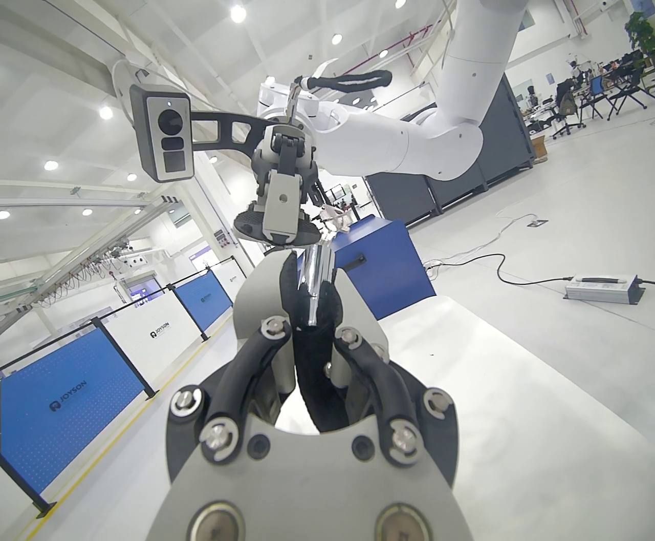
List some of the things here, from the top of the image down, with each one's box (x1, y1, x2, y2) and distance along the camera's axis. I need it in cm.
1. dark grey cabinet: [366, 76, 535, 224]; 380.2 cm
2. black office chair: [549, 79, 586, 140]; 451.4 cm
3. cardboard box: [531, 135, 547, 158]; 395.9 cm
4. blue metal cabinet: [332, 215, 435, 320]; 68.1 cm
5. white partition panel: [212, 260, 246, 303]; 625.7 cm
6. blue partition panel: [177, 271, 231, 330]; 500.1 cm
7. white partition panel: [105, 292, 200, 383]; 354.0 cm

